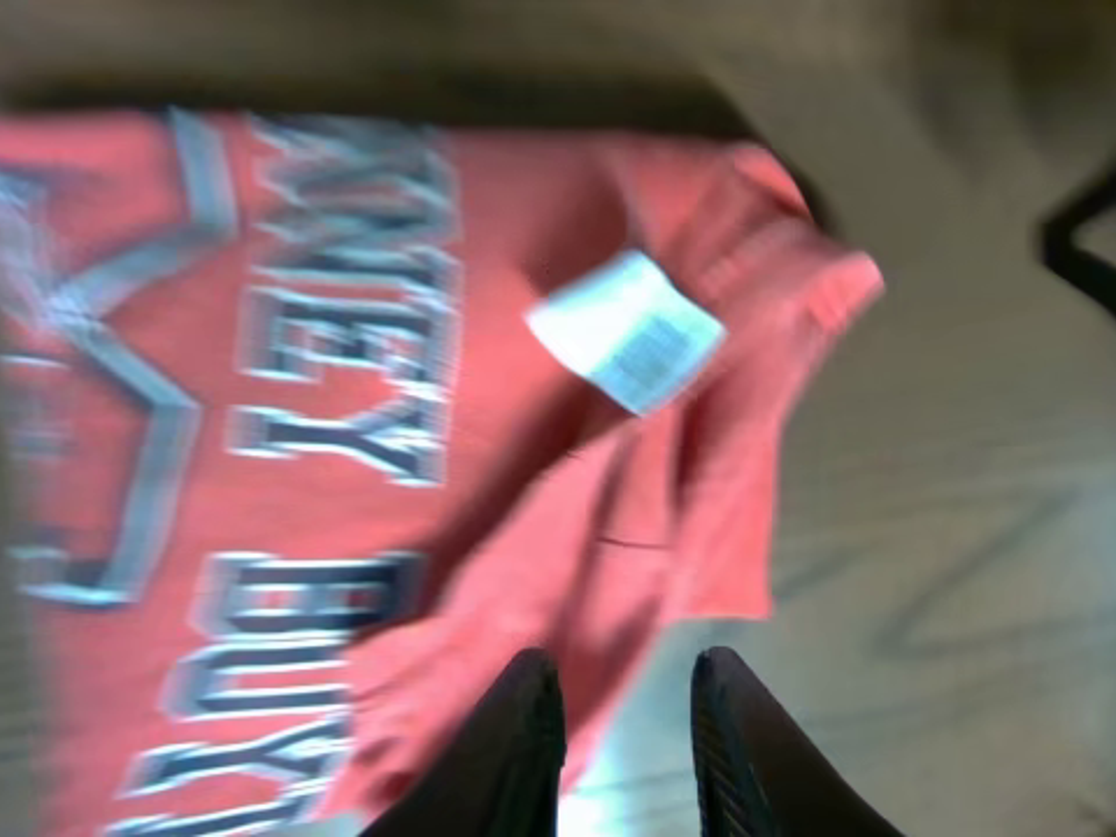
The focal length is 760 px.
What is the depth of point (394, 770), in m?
0.201
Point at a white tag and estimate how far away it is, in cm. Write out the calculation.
Location: (626, 333)
Endpoints: (575, 283), (688, 385)
Apparent span = √((688 - 575)² + (385 - 283)²) = 152 px
Real span ≈ 3.8 cm
Depth = focal length × real span / apparent span = 760 × 3.8 / 152 = 19.0 cm
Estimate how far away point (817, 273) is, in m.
0.212
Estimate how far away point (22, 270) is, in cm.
18.3
